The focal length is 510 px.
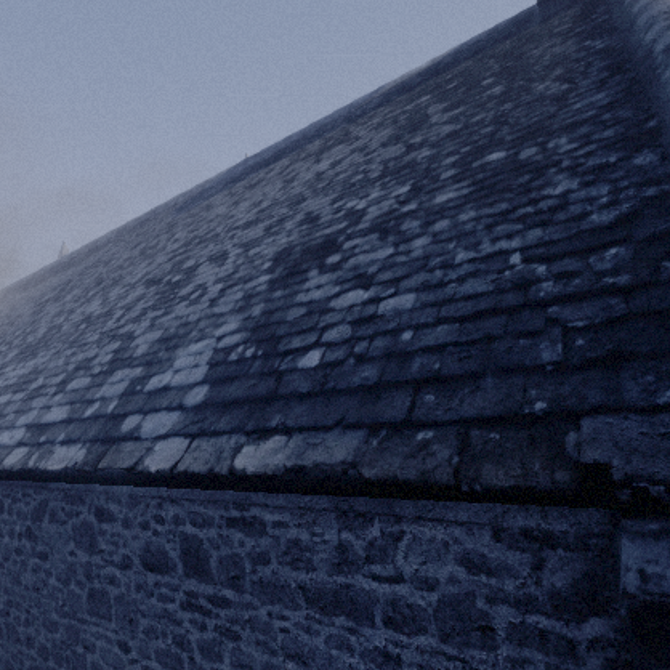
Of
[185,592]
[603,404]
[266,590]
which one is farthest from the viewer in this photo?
[185,592]

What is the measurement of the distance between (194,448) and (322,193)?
4.40m

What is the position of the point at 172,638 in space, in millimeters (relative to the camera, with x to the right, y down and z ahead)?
(-1412, 2568, 4486)

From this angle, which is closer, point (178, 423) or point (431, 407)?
point (431, 407)

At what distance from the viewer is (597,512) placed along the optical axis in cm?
271

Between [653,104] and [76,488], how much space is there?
656 cm

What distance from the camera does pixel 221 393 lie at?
15.4 feet

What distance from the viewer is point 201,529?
4256 millimetres

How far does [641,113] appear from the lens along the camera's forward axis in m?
4.49

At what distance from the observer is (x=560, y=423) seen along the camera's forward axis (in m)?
2.77

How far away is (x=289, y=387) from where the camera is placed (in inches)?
166

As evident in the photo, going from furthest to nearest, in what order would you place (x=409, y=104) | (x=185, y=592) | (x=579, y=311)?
(x=409, y=104) → (x=185, y=592) → (x=579, y=311)

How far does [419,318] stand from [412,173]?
2763 mm

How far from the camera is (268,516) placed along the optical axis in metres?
3.84

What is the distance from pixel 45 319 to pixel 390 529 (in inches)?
416

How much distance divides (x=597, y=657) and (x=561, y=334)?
1.59 m

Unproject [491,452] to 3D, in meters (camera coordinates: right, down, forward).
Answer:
(0.78, 0.59, 2.83)

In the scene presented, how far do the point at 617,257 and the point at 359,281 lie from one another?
2.12 metres

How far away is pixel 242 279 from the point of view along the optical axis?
6.48m

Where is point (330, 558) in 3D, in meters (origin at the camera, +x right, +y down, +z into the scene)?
(-0.05, 1.45, 3.54)

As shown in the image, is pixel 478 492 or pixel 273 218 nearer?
pixel 478 492

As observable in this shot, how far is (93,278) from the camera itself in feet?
39.0
